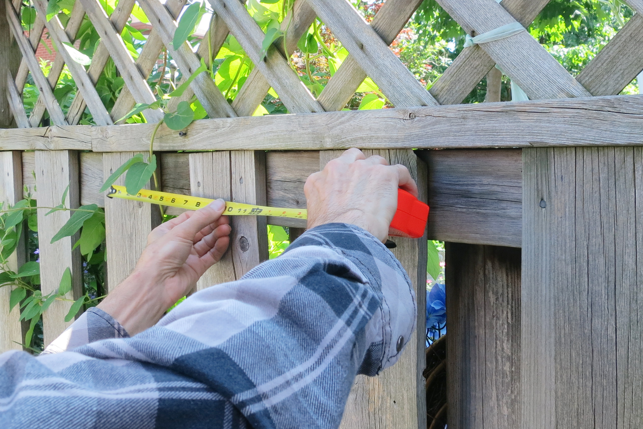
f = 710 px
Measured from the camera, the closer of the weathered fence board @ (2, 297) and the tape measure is the tape measure.
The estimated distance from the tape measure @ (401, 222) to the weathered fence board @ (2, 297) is 1.28 m.
